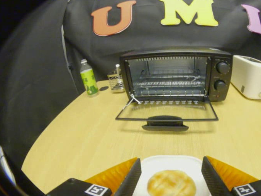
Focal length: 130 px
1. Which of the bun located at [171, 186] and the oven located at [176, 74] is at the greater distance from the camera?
The oven
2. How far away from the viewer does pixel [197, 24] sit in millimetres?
542 mm
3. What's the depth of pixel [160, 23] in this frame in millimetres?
614 mm
